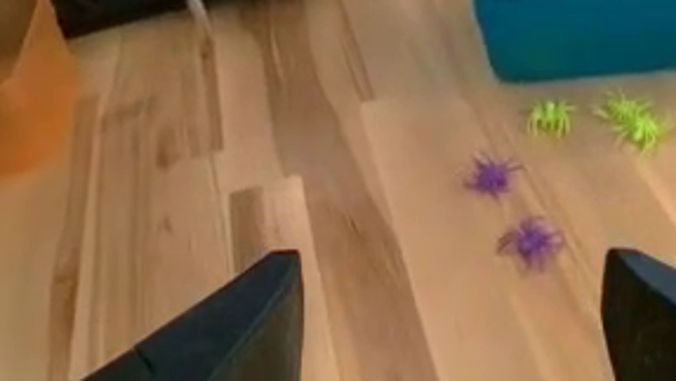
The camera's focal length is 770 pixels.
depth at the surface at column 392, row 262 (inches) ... 15.5
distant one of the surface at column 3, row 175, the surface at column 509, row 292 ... surface at column 3, row 175
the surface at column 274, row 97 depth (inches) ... 20.1
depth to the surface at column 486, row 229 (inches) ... 15.5
